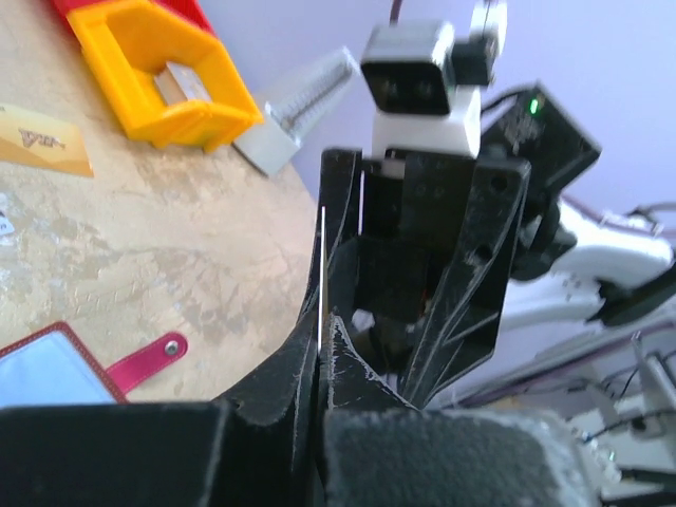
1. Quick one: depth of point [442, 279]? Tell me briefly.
The distance from the camera to point [442, 279] is 0.187m.
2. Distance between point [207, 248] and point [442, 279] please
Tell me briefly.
Measured in 3D, the distance from point [207, 248] to point [442, 279] is 0.302m.
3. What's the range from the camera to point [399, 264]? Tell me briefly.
In camera coordinates, point [399, 264] has a depth of 0.232m.
